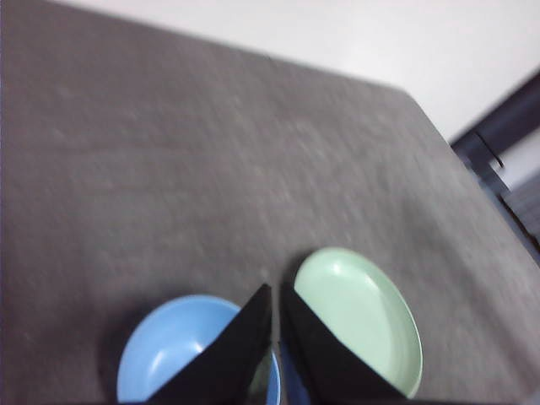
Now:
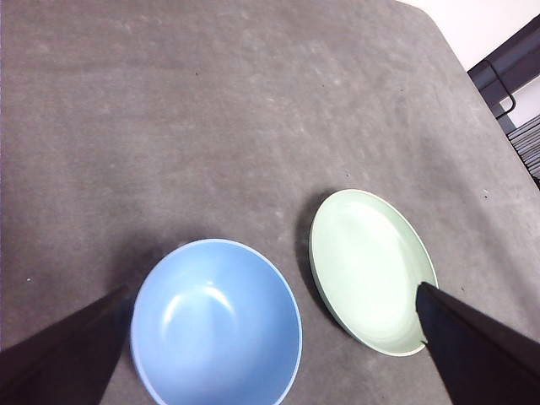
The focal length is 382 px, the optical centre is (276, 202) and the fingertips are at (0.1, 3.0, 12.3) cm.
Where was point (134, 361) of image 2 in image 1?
out of view
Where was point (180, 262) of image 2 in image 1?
[166, 319]
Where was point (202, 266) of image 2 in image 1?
[187, 322]
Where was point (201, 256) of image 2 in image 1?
[186, 313]
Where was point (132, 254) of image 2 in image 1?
[123, 312]
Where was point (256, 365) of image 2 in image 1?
out of view
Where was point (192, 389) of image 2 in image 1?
out of view
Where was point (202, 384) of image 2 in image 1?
out of view
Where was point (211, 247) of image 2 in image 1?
[196, 304]
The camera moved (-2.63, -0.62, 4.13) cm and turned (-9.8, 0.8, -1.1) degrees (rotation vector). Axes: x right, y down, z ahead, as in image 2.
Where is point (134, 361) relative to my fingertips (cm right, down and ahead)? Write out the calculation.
In image 1: out of view, so can't triangulate
Depth ≈ 25.1 cm
Right of the camera ≈ -9.2 cm
Down from the camera ≈ 10.3 cm
From the fingertips = (right, down, depth) - fingertips = (-9.2, 10.3, 25.1) - (0.1, 3.0, 12.3) = (-9.3, 7.3, 12.8) cm
Between the fingers? no
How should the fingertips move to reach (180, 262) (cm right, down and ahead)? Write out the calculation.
In image 1: (166, 319)
Lens distortion: small
Corrected for the turn = (166, 319) rotated by (9.8, -0.8, 1.1) degrees = (163, 249)
Shift in x = 163 - 180 = -17 px
Pixels from centre = 163 - 276 = -113 px
Depth = (focal length * move right - pixels from centre * move ahead) / shift = (382 * (-2.63) - (-113) * 4.13) / (-17) = (-1004.66 - (-466.69)) / (-17) = -537.97 / (-17) = 31.6 cm
Right of the camera = (x - centre x) * depth / focal length = (180 - 276) * 31.6 / 382 = -7.9 cm
Down from the camera = (y - centre y) * depth / focal length = (262 - 202) * 31.6 / 382 = 5.0 cm
From the fingertips = (right, down, depth) - fingertips = (-7.9, 5.0, 31.6) - (0.1, 3.0, 12.3) = (-8.0, 2.0, 19.3) cm
Between the fingers? no
